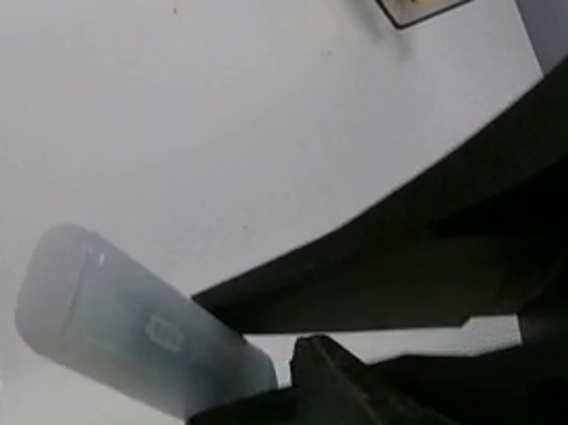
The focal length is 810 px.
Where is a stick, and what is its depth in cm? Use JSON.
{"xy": [129, 338], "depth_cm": 14.2}
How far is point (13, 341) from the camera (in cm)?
24.6
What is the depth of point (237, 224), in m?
0.331
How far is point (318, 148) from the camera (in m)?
0.383
